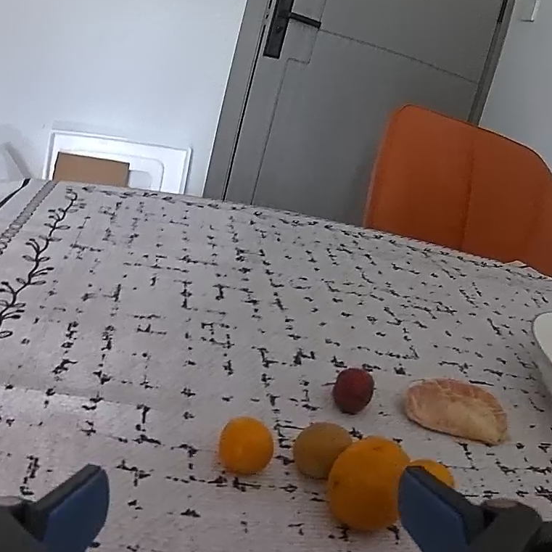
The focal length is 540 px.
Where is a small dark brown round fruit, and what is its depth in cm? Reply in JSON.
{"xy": [352, 393], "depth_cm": 28.7}
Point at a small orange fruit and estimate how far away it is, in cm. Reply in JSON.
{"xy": [247, 442], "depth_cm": 22.8}
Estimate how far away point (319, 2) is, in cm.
147.1
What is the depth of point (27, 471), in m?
0.201
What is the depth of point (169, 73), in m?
1.558
